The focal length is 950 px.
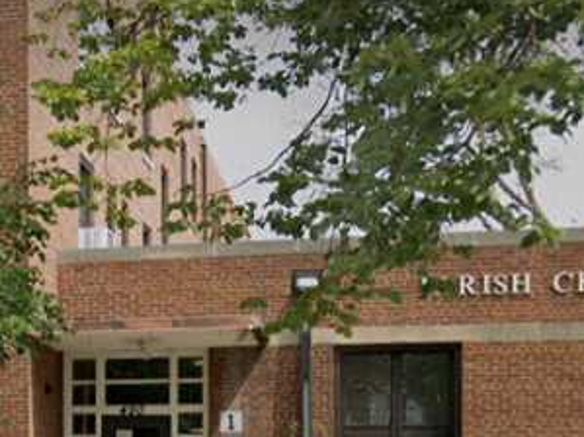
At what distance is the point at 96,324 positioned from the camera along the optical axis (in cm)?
1365

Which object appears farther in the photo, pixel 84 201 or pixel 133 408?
pixel 133 408

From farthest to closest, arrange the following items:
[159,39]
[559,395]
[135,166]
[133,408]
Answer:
[135,166] > [133,408] > [559,395] > [159,39]

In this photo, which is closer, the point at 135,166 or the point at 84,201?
the point at 84,201

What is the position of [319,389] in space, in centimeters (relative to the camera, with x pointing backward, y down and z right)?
(-1264, 228, 36)

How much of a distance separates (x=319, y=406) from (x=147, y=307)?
9.21ft

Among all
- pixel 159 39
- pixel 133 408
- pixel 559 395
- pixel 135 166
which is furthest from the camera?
pixel 135 166

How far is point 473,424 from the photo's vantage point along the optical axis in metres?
11.9

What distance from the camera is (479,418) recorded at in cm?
1193

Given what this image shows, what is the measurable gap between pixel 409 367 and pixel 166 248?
12.3ft

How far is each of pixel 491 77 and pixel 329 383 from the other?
8.85 meters

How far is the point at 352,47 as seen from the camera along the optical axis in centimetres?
597

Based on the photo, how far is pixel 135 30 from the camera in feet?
23.7

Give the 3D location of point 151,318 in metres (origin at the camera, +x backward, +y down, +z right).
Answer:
(-13.43, 1.40, -1.92)

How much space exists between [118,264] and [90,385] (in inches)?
76.4

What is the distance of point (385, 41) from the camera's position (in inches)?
216

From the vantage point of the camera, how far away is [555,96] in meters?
4.16

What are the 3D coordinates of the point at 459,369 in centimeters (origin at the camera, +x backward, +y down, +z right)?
(-1224, 198, 219)

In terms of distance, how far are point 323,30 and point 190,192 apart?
1.72 meters

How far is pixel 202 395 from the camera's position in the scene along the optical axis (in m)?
13.6

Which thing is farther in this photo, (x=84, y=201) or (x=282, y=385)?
(x=282, y=385)

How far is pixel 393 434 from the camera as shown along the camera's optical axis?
41.0ft

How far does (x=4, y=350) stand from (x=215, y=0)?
4048 millimetres
